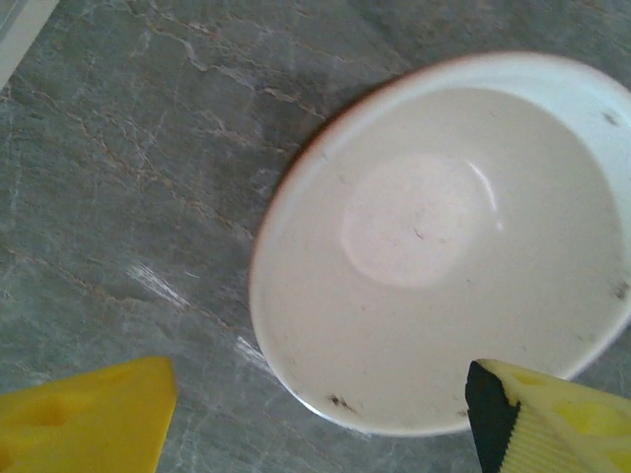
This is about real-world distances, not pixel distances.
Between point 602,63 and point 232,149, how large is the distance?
15.6cm

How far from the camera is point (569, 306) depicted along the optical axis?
0.126 m

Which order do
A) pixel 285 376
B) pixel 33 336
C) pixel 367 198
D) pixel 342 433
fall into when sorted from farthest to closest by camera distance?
1. pixel 342 433
2. pixel 33 336
3. pixel 367 198
4. pixel 285 376

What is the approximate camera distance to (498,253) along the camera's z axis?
14.3cm

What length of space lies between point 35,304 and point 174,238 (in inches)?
2.98

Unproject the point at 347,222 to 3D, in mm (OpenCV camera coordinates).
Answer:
(14, -6, 144)

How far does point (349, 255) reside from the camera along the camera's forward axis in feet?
0.483

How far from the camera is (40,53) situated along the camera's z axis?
148 mm

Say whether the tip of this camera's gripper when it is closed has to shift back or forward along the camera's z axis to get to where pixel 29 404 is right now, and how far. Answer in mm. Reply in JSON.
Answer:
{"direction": "back", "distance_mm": 22}

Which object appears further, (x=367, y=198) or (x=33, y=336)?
(x=33, y=336)

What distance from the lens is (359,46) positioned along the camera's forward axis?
0.497 feet

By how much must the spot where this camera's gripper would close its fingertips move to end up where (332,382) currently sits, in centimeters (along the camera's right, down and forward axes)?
(0.6, 1.2, 3.0)

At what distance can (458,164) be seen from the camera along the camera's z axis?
140 millimetres

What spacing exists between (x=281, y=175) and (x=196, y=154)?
0.037 m

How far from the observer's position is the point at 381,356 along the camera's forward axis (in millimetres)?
135

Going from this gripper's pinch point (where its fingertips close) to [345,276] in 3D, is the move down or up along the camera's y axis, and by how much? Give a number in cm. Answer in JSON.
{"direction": "up", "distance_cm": 2.0}

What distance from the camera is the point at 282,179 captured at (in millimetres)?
168

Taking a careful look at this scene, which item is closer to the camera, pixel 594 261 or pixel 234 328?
pixel 594 261

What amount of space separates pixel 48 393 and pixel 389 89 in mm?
92

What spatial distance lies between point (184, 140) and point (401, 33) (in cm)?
9.7

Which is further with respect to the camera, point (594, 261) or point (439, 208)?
point (439, 208)

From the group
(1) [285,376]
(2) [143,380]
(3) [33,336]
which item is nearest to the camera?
(2) [143,380]

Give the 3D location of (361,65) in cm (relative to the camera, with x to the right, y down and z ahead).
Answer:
(2.0, -6.9, 15.4)

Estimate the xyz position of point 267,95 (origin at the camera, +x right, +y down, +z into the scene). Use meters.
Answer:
(-0.017, -0.057, 0.156)

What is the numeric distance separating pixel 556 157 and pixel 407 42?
74 mm

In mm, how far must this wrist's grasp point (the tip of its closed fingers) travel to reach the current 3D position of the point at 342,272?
56

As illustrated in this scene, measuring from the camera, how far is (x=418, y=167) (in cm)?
14.1
